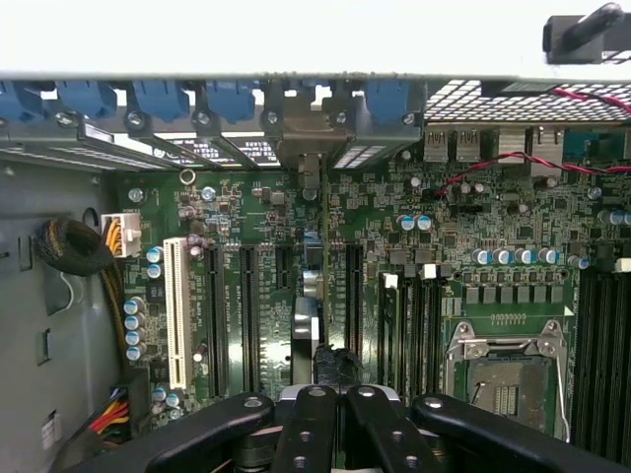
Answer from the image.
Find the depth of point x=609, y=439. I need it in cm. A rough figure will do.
Its depth is about 24 cm.

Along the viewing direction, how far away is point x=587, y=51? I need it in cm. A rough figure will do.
Roughly 8 cm from the viewpoint.

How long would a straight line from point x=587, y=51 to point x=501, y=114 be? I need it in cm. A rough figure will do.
Around 11 cm, point to point.

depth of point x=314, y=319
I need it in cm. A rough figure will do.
Approximately 16 cm.

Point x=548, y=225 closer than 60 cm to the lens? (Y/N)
Y.

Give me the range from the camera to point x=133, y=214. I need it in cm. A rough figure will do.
It's about 21 cm away.

